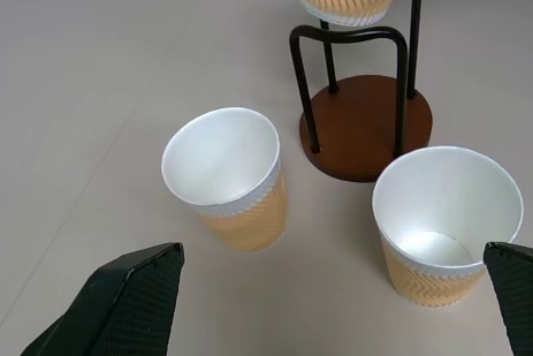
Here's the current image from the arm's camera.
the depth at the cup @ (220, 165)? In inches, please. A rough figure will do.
~12 in
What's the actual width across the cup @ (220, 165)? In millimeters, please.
~90 mm
